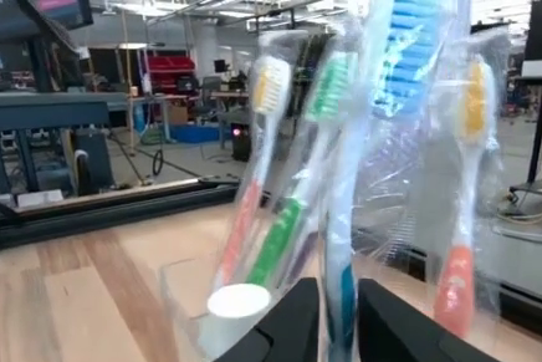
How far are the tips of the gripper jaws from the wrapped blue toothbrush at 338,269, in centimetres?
1.5 cm
